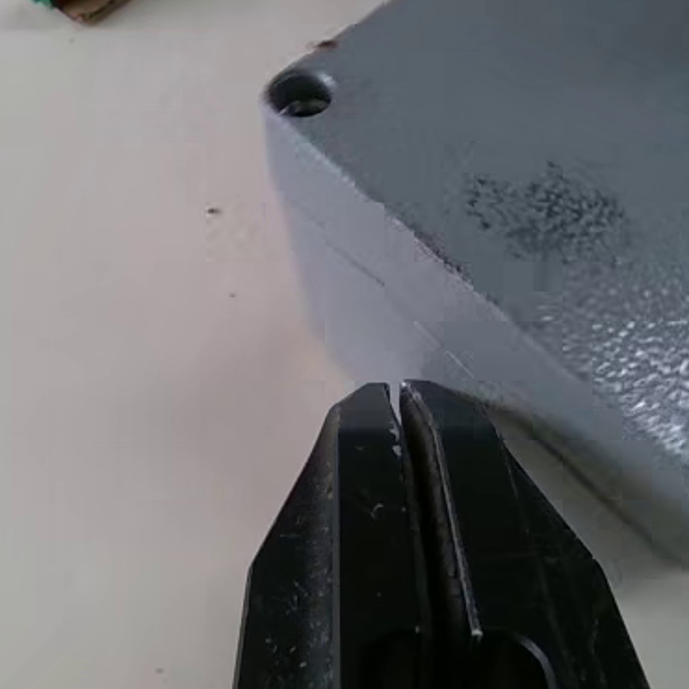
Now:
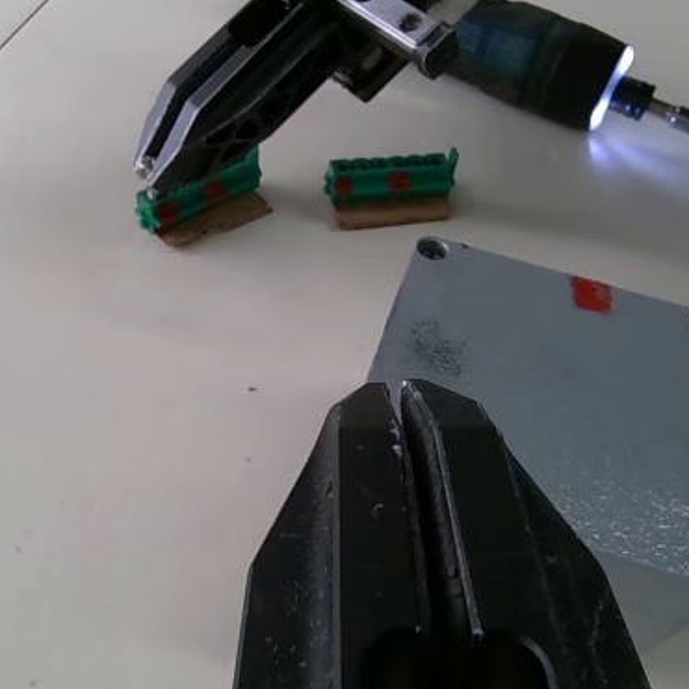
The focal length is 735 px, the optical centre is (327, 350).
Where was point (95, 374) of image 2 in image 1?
[3, 209]
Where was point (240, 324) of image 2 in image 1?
[189, 109]
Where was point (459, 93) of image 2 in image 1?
out of view
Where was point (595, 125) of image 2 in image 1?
out of view
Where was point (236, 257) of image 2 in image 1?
[171, 21]
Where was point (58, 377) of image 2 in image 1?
out of view
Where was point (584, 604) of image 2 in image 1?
on the gripper
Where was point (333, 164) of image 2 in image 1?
out of view
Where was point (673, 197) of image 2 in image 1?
out of view
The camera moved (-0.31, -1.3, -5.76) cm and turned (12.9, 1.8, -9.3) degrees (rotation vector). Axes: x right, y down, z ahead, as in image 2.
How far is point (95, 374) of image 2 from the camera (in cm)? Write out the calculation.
In image 1: (3, 209)
Lens distortion: small
Without the rotation = (3, 209) rotated by (-12.9, -1.8, 9.3) degrees = (-3, 323)
Parallax in x = -3 − 95 = -98 px
Pixels from centre = -3 − 327 = -330 px
Depth = (focal length × move right − pixels from centre × move ahead) ÷ parallax = (735 × (-0.31) − (-330) × (-5.76)) ÷ (-98) = (-227.85 − 1900.8) ÷ (-98) = -2128.65 ÷ (-98) = 21.7 cm
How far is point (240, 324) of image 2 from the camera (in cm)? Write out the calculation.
In image 1: (189, 109)
Lens distortion: small
Without the rotation = (189, 109) rotated by (-12.9, -1.8, 9.3) degrees = (198, 261)
Parallax in y = 261 − 324 = -63 px
Pixels from centre = 261 − 350 = -89 px
Depth = (focal length × move down − pixels from centre × move ahead) ÷ parallax = (735 × (-1.3) − (-89) × (-5.76)) ÷ (-63) = (-955.5 − 512.64) ÷ (-63) = -1468.14 ÷ (-63) = 23.3 cm
